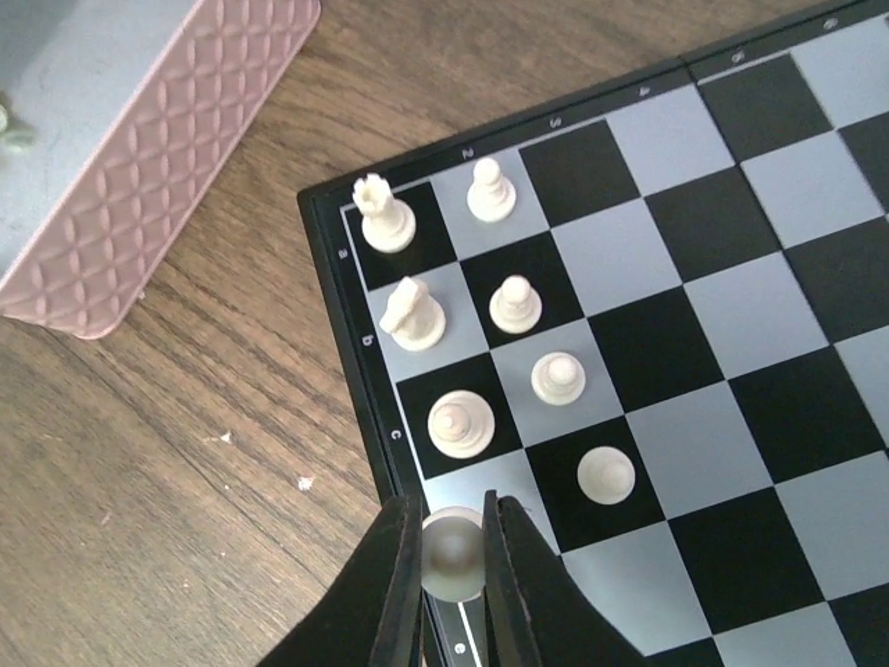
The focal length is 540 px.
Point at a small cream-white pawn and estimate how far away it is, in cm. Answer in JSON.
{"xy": [461, 416], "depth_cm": 13.5}
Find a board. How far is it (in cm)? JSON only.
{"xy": [696, 229], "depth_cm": 17.1}
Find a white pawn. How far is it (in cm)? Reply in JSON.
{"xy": [492, 191], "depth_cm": 16.6}
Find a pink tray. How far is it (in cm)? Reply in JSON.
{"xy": [78, 277], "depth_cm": 18.0}
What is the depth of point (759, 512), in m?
0.15
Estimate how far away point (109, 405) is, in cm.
20.1
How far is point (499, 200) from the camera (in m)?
0.17
